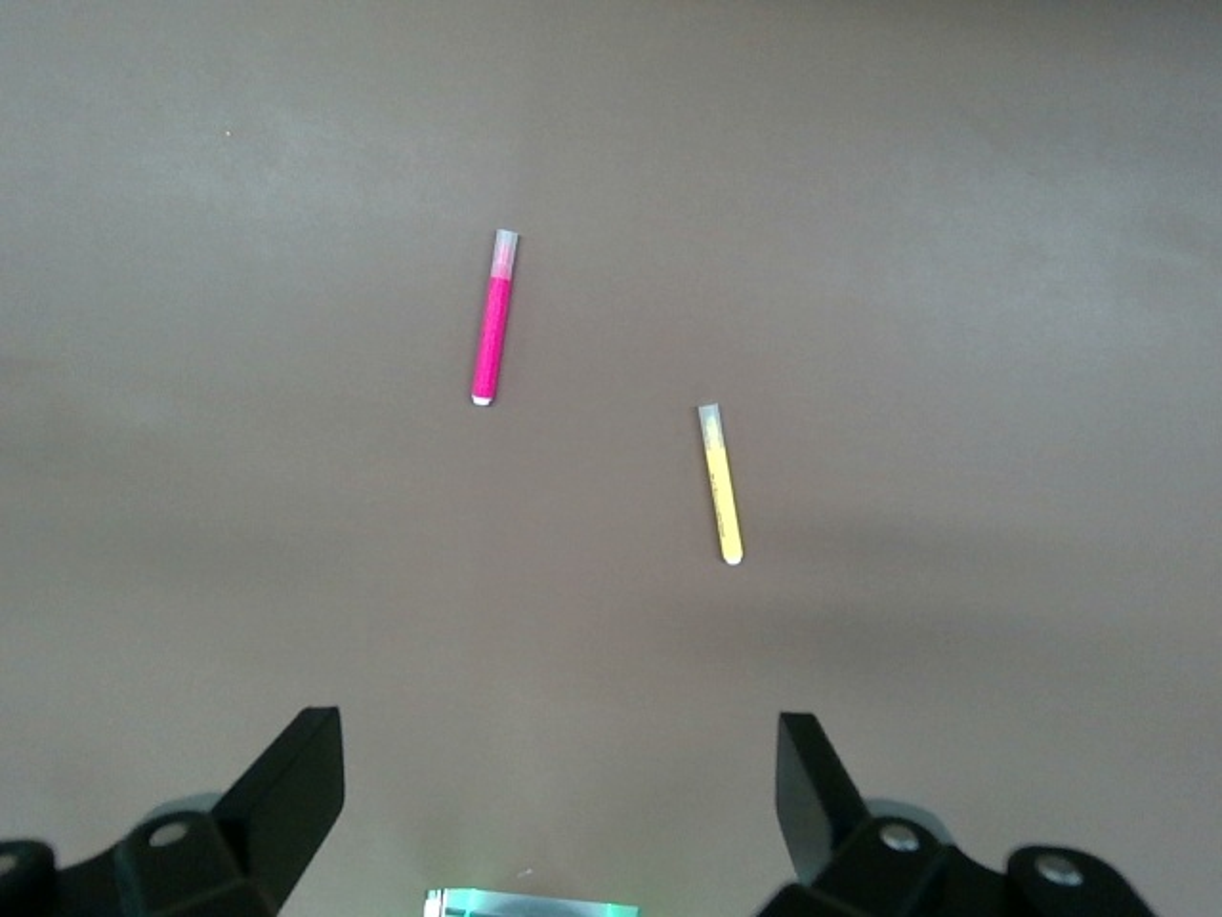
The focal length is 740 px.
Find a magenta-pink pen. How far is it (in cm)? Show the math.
Location: (506, 239)
Edges: (481, 405), (509, 232)
Size in the image = √((509 − 481)² + (405 − 232)²) = 175 px
Real size ≈ 13.4 cm
Distance = focal length × real size / size in the image = 740 × 13.4 / 175 = 56.7 cm
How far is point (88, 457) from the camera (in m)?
0.583
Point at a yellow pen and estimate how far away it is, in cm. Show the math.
Location: (711, 415)
Edges: (708, 406), (734, 564)
Size in the image = √((734 − 708)² + (564 − 406)²) = 160 px
Real size ≈ 13.3 cm
Distance = focal length × real size / size in the image = 740 × 13.3 / 160 = 61.5 cm
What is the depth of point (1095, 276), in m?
0.576
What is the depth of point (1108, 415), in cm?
59.8
